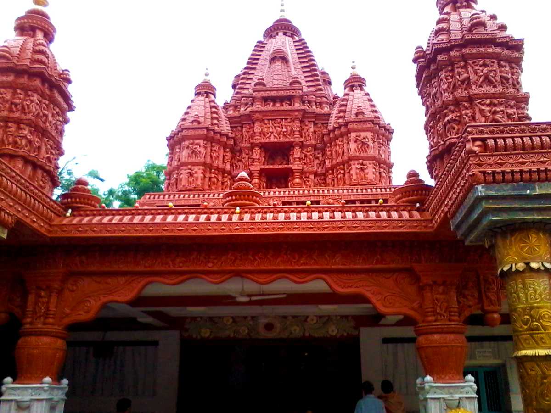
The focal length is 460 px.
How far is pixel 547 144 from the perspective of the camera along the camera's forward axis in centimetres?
455

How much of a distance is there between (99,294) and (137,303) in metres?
2.09

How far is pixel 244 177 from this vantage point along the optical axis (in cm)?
745

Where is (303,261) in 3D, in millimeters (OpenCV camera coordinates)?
(383, 756, 6293)

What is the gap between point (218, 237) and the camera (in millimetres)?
6137

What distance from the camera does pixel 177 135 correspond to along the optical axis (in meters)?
20.3

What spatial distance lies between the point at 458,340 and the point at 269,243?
2767mm

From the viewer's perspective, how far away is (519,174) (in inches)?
176

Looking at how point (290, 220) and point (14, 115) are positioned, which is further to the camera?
point (14, 115)

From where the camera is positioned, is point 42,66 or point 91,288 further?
point 42,66

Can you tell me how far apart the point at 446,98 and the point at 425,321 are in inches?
177

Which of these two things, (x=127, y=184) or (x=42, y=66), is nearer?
(x=42, y=66)

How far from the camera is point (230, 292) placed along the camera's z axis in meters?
7.88

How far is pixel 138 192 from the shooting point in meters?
35.9

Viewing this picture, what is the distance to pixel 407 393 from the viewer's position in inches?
366

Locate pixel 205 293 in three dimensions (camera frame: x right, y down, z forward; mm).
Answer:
(-1247, 1569, 8195)

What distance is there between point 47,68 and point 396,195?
243 inches

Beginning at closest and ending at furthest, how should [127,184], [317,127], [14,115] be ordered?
[14,115] < [317,127] < [127,184]

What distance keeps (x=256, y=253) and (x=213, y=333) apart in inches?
171

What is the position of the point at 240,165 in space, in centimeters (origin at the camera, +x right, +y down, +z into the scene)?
(-161, -186, 2092)

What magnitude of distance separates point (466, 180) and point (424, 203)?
2028 mm

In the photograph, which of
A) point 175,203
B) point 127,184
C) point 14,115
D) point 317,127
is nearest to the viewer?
point 14,115

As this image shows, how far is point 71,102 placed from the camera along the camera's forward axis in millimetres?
8469
